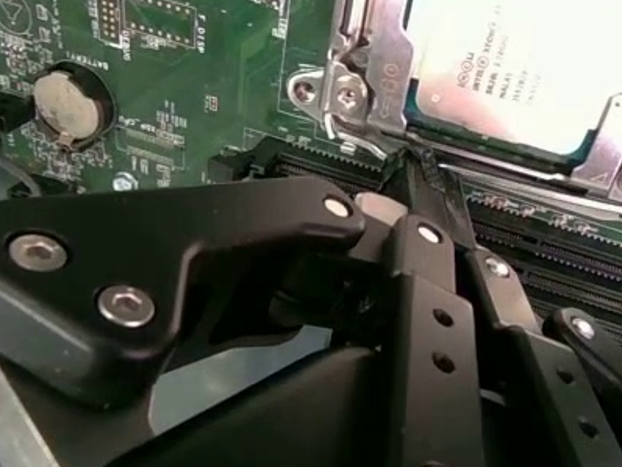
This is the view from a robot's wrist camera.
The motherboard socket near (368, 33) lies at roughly 5.4 in from the camera.
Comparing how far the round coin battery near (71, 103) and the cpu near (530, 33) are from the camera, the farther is the round coin battery.
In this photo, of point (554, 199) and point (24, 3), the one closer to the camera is point (554, 199).
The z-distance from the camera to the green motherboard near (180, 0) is 6.2 in.
